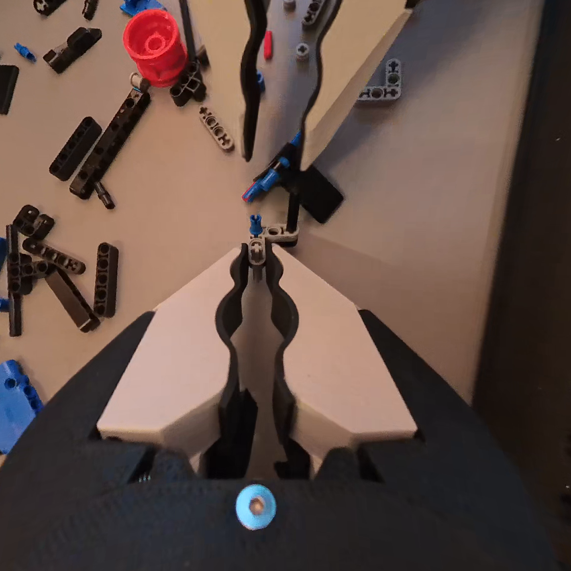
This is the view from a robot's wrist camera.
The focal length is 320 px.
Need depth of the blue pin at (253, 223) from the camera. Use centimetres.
14.3 centimetres.
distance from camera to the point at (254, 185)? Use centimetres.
16.2 centimetres.
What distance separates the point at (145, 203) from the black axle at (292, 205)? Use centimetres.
8.4 centimetres.
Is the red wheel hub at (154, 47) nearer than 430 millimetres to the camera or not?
Yes.
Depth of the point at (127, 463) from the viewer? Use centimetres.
5.6 centimetres.
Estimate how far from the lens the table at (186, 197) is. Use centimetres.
17.2 centimetres.
